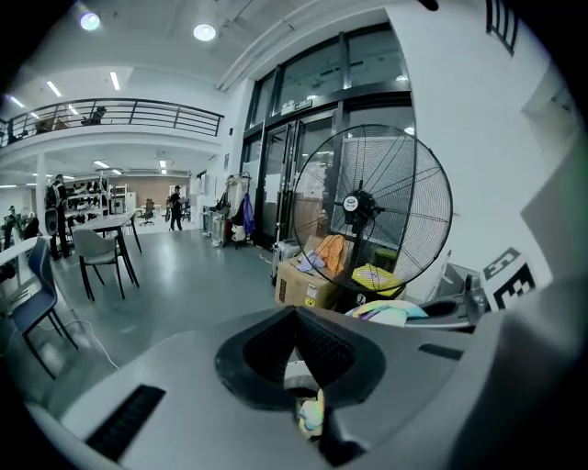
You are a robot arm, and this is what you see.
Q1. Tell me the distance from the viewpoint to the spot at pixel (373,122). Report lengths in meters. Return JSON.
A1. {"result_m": 1.28}

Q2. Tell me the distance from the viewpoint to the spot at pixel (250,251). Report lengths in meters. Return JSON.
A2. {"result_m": 2.63}

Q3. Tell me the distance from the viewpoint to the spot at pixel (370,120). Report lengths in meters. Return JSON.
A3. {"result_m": 1.29}

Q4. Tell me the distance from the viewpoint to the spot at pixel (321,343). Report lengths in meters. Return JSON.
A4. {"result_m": 0.07}

